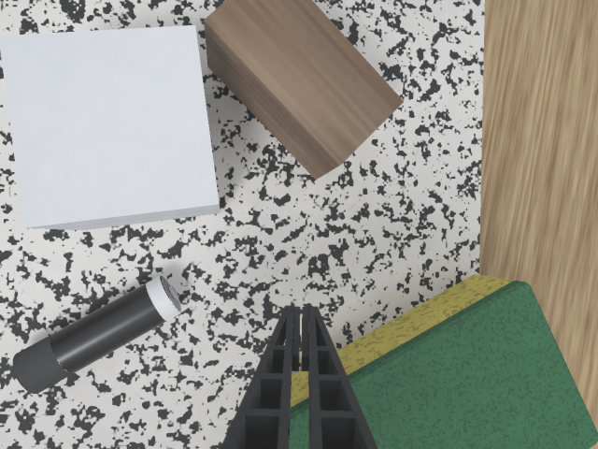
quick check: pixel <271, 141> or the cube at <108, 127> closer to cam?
The cube at <108, 127>.
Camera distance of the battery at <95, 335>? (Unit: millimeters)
138 mm.
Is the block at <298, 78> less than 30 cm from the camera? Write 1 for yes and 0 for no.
1
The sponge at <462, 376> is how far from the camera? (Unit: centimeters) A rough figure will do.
14 cm.
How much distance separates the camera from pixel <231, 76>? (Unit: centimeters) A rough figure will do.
15 cm.
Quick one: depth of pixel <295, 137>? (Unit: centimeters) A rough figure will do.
14 cm.
